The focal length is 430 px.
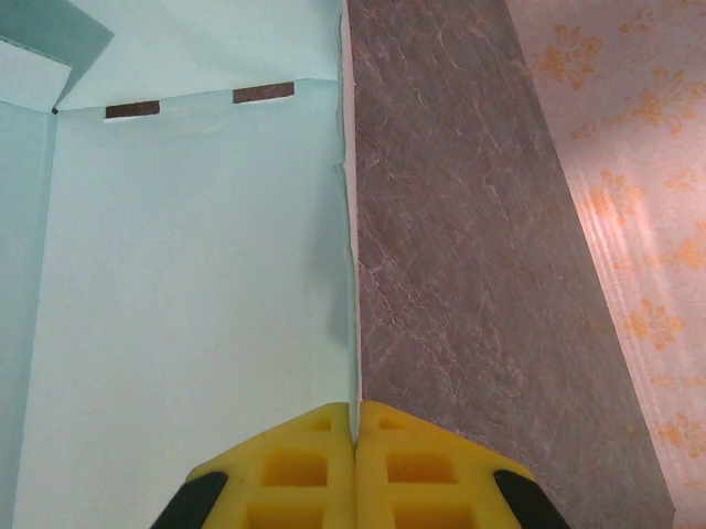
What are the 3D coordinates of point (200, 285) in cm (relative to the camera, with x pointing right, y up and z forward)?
(-5.6, -0.9, 15.2)

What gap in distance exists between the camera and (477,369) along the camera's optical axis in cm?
28.5

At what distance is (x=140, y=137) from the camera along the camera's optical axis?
158 mm

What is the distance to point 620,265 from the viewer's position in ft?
1.47

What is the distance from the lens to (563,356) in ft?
1.23

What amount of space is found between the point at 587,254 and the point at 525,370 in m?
0.19

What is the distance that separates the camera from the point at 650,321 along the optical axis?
0.45 metres

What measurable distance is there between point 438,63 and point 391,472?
304 millimetres

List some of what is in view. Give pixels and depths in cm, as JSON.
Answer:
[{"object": "box", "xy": [188, 276], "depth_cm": 15.2}]

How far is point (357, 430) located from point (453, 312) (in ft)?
0.69

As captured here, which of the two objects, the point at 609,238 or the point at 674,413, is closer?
the point at 609,238

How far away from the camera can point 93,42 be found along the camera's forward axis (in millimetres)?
149

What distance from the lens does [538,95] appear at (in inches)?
16.82

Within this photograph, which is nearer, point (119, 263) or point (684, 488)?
point (119, 263)

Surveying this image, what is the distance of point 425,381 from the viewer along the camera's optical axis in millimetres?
248

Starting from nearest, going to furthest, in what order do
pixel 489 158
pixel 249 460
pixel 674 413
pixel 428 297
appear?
pixel 249 460 → pixel 428 297 → pixel 489 158 → pixel 674 413

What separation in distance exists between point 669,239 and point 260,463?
468 mm

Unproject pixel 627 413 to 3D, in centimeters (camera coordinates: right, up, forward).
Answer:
(29.2, -16.5, 46.2)
